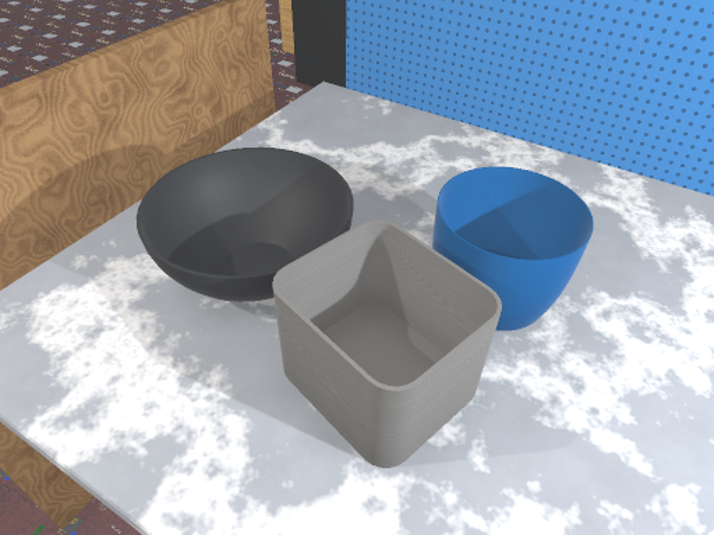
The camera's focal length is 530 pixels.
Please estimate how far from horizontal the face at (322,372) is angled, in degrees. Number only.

90

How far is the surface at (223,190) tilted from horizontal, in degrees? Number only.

58

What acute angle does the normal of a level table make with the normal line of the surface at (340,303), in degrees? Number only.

90

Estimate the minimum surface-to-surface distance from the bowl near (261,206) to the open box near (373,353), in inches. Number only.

0.4

